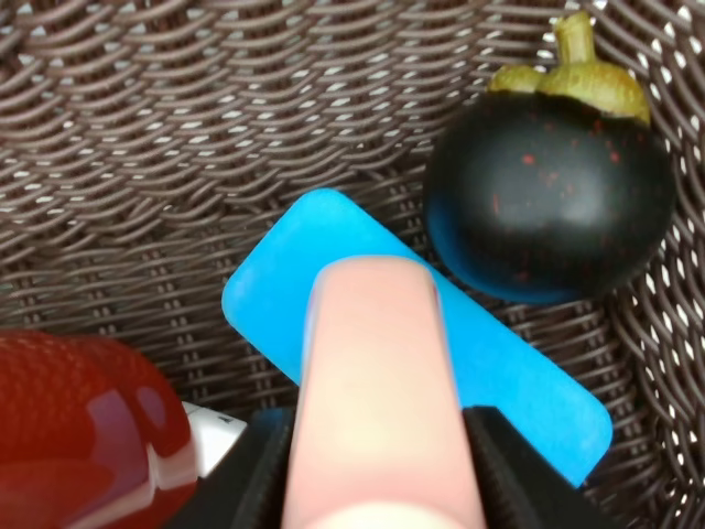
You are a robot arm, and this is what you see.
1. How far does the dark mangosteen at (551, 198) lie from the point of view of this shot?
15.4 cm.
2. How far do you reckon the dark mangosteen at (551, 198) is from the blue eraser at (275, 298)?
8.3 cm.
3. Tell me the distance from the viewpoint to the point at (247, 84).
18.2 cm.
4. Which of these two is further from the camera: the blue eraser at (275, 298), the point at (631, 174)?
The blue eraser at (275, 298).
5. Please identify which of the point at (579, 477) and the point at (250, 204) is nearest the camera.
The point at (579, 477).
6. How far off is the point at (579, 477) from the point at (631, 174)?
8.3 cm.
